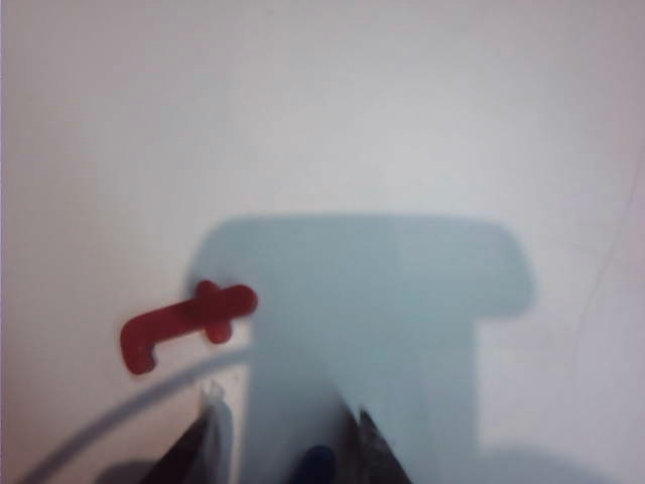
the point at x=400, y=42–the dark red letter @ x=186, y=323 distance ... 9.1 cm
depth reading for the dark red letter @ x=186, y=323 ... 10.5 cm
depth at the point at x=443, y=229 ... 11.5 cm
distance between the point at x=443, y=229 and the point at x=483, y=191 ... 1.4 cm
